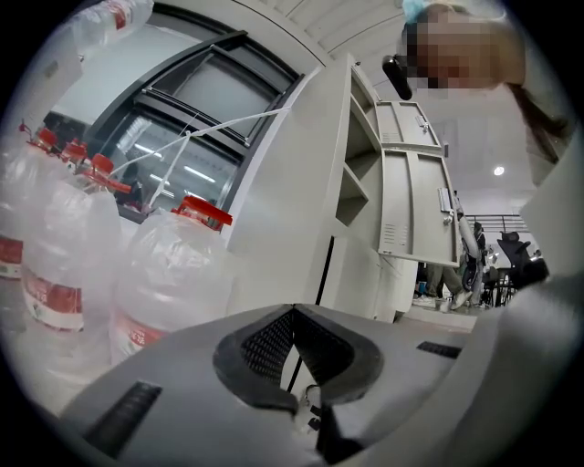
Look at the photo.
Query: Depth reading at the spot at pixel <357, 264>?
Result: Somewhere near 26.1 cm.
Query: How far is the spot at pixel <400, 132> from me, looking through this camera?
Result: Maybe 43.6 cm.
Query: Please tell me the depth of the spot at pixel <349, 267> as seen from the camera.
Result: I'd estimate 23.7 cm.
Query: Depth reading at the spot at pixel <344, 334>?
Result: Roughly 6.0 cm from the viewpoint.
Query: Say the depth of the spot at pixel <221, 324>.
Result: Roughly 6.9 cm.
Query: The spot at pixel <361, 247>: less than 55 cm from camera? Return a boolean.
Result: true
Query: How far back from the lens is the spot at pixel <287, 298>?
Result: 18.1 cm, roughly.
